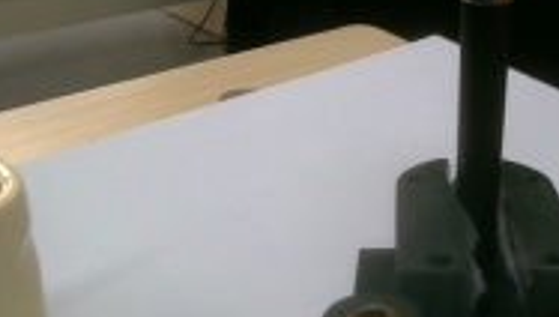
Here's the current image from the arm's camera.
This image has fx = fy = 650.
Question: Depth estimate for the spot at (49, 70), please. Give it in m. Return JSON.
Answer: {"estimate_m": 1.8}

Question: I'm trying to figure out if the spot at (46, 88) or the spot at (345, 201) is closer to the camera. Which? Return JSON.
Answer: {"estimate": "spot at (345, 201)"}

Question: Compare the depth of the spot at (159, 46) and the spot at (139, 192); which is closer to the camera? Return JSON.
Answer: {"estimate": "spot at (139, 192)"}

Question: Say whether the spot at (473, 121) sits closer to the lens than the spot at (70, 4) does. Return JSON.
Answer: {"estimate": true}

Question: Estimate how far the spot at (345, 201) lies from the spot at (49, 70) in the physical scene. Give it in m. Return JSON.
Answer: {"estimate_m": 1.6}

